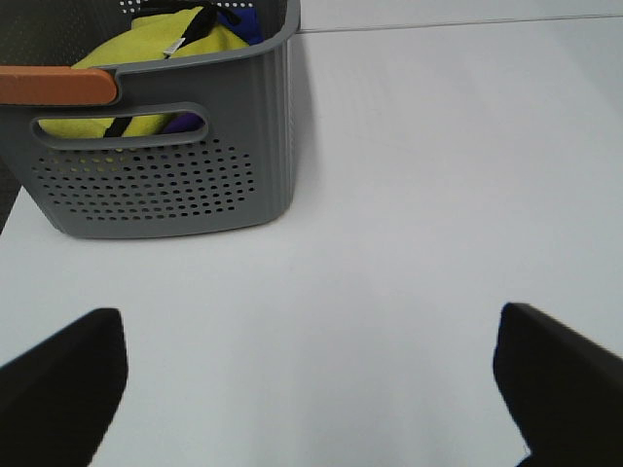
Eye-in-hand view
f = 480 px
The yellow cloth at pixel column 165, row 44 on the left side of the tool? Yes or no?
Yes.
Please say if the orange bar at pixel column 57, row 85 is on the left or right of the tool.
Left.
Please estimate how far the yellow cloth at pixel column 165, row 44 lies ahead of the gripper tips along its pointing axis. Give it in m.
Approx. 0.382 m.
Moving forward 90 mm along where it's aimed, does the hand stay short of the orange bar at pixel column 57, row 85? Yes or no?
Yes.
